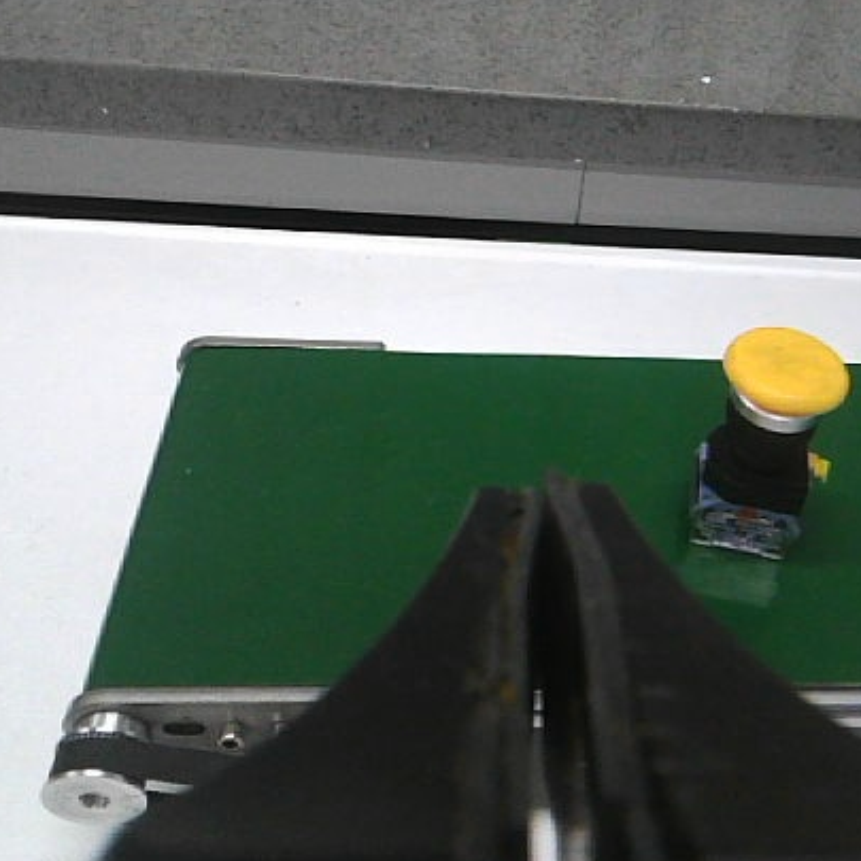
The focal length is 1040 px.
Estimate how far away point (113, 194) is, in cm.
58.6
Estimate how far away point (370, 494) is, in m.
0.361
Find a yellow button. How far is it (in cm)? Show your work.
Position in the image: (777, 366)
Opposite edges: (726, 372), (847, 372)
Size in the image = 847 - 726 = 121 px
True size ≈ 3.6 cm
Distance from the camera = focal length × true size / size in the image = 1040 × 3.6 / 121 = 30.9 cm
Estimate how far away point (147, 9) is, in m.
0.581
